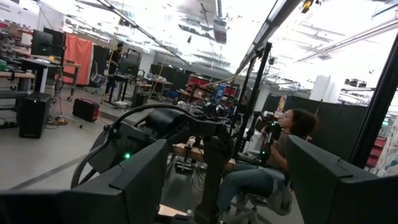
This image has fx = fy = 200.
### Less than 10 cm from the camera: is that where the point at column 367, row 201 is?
Yes.

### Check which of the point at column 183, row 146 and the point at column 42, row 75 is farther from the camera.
The point at column 42, row 75.

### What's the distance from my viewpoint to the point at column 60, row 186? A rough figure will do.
208 cm.

